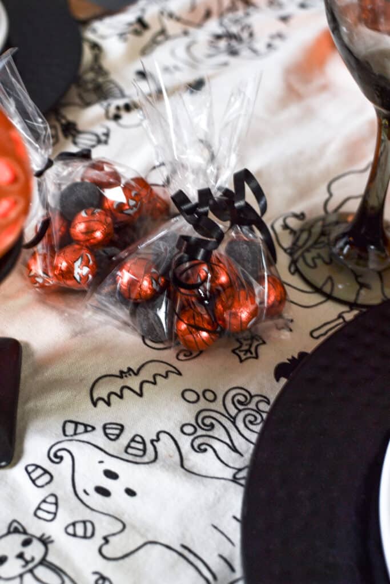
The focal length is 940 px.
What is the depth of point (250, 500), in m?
0.40
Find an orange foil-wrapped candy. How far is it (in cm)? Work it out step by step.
Pixel: (140, 280)
Edge pixels: (117, 274), (165, 286)
Size in the image = √((165 − 117)² + (286 − 274)²) = 49 px
Actual size ≈ 2.7 cm
Distance from the camera = focal length × actual size ÷ size in the image = 940 × 2.7 ÷ 49 = 51.8 cm
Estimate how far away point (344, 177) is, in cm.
63.3
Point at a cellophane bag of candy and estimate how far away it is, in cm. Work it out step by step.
Pixel: (204, 236)
Edge pixels: (190, 348), (209, 89)
Size in the image = √((209 − 190)² + (348 − 89)²) = 260 px
Actual size ≈ 14.2 cm
Distance from the camera = focal length × actual size ÷ size in the image = 940 × 14.2 ÷ 260 = 51.3 cm
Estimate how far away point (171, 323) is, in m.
0.51
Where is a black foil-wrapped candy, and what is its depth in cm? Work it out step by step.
Pixel: (154, 319)
Edge pixels: (153, 298), (155, 342)
Size in the image = √((155 − 153)² + (342 − 298)²) = 44 px
Actual size ≈ 2.4 cm
Distance from the camera = focal length × actual size ÷ size in the image = 940 × 2.4 ÷ 44 = 51.3 cm
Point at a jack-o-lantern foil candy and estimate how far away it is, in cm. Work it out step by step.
Pixel: (237, 308)
Edge pixels: (227, 331), (247, 283)
Size in the image = √((247 − 227)² + (331 − 283)²) = 52 px
Actual size ≈ 2.8 cm
Distance from the camera = focal length × actual size ÷ size in the image = 940 × 2.8 ÷ 52 = 50.6 cm
